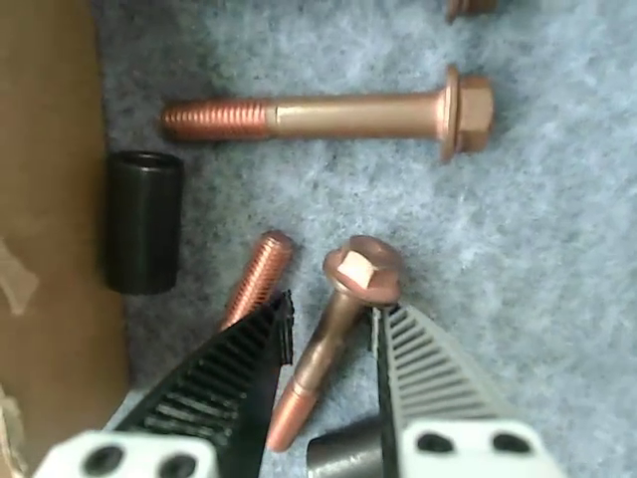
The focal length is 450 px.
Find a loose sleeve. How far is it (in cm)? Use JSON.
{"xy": [144, 222], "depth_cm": 11.1}
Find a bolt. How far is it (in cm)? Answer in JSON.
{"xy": [338, 330], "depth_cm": 12.0}
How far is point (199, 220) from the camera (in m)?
0.124
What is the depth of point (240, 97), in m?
0.111
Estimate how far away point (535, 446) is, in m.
0.071
